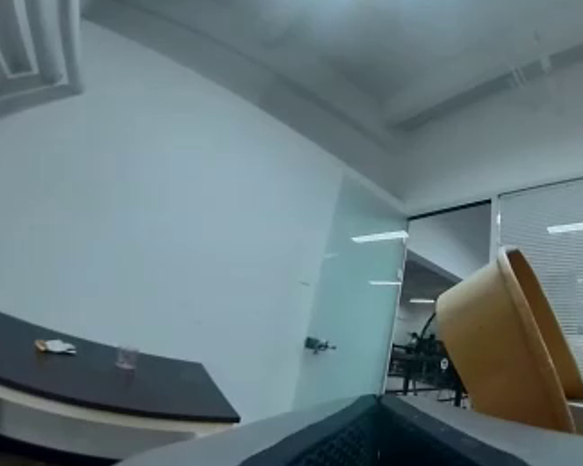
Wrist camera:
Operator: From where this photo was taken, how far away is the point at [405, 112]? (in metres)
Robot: Somewhere near 2.897 metres.
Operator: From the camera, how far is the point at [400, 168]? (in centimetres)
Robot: 325.1 centimetres, roughly.
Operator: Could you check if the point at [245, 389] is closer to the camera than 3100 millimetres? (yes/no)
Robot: yes
